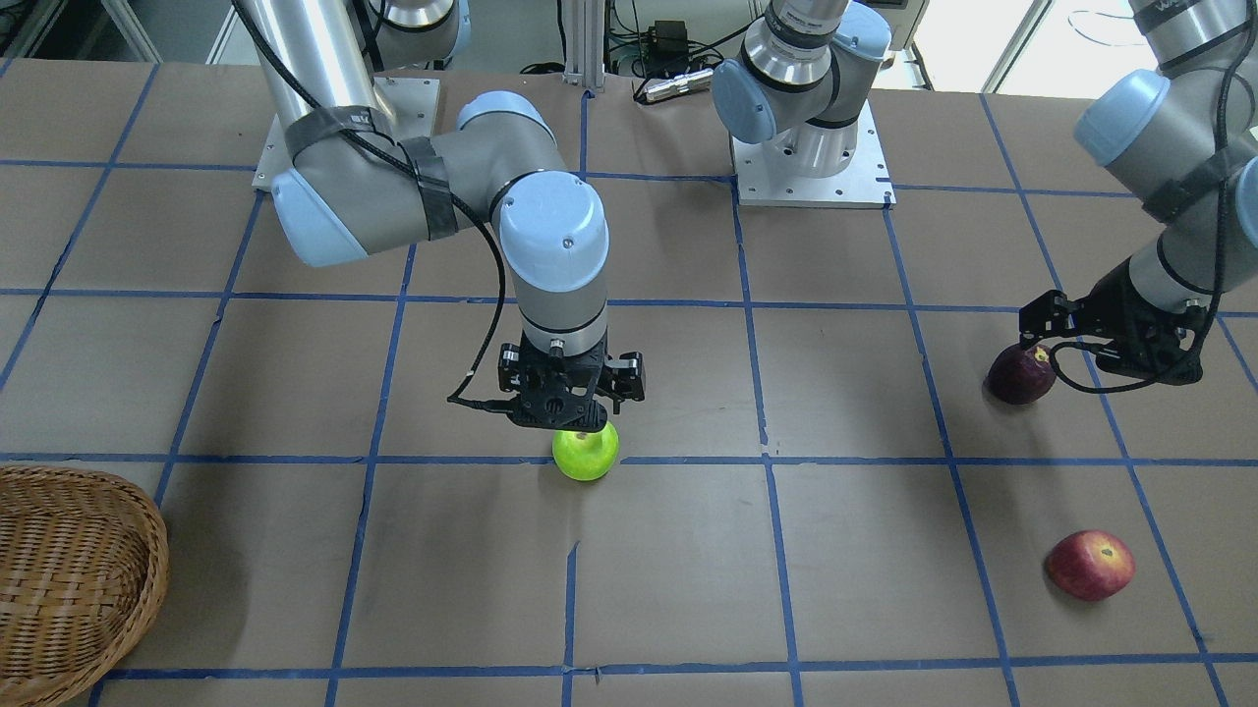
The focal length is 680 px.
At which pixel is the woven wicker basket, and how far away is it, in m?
(85, 556), 0.751 m
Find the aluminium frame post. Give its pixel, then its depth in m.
(584, 19), 1.088 m
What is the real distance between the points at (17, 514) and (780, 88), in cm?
102.3
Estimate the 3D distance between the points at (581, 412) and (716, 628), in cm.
34.0
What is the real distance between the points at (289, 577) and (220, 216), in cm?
57.0
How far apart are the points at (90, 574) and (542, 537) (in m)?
0.485
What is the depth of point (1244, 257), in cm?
54.0
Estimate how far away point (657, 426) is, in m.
0.879
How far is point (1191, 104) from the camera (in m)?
0.557
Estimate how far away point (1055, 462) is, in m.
0.882
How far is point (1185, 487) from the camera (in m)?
0.870
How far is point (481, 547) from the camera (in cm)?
79.6
